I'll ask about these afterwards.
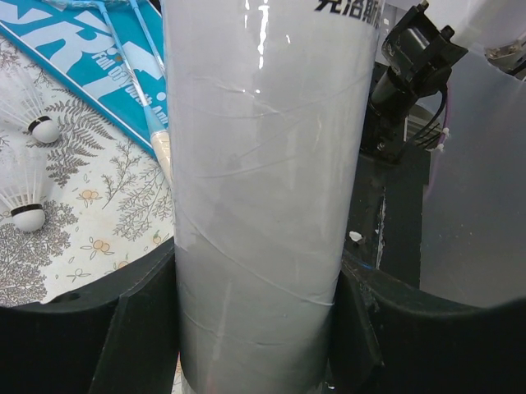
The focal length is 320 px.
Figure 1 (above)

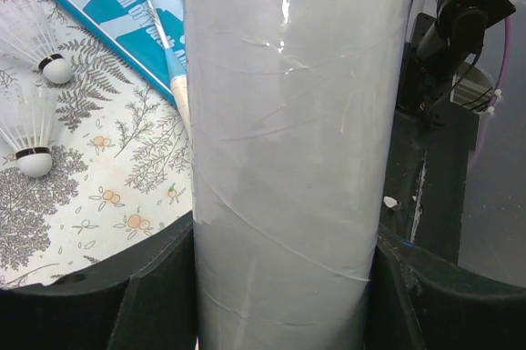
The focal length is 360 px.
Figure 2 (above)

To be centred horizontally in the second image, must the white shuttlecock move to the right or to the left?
right
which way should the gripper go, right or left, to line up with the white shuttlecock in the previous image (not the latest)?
left
